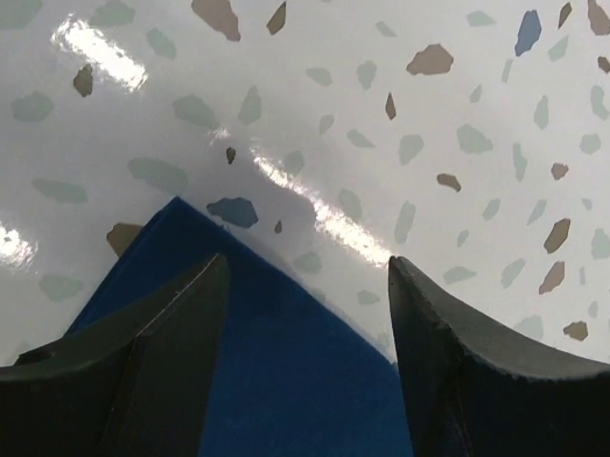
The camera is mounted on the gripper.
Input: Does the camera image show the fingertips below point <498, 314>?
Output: no
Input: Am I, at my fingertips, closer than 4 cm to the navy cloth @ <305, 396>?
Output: no
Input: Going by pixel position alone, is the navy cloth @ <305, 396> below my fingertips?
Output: yes
